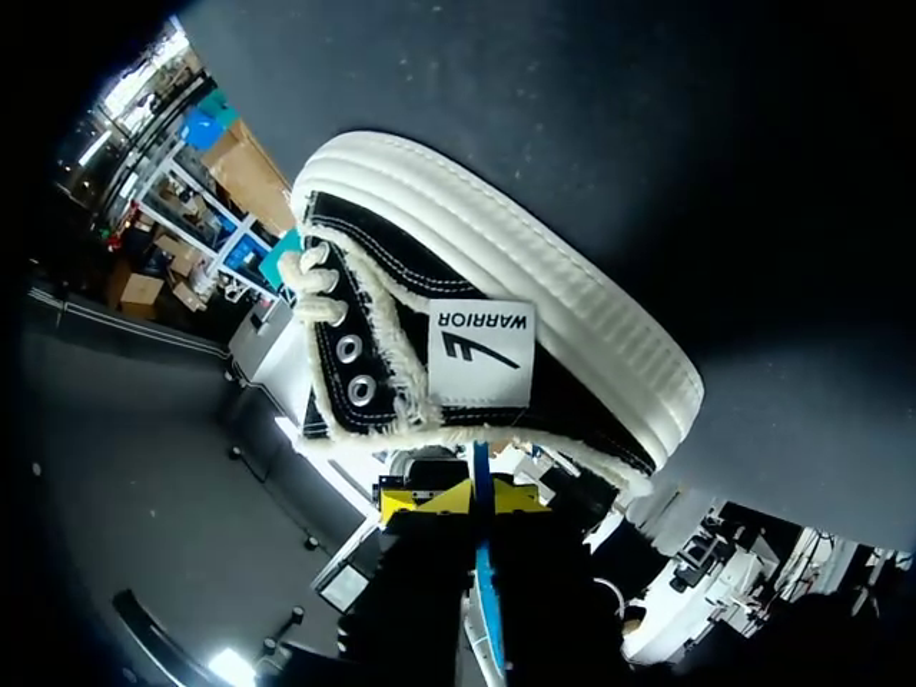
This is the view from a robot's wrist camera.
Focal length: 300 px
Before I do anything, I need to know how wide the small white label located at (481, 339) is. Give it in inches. 1.4 inches.
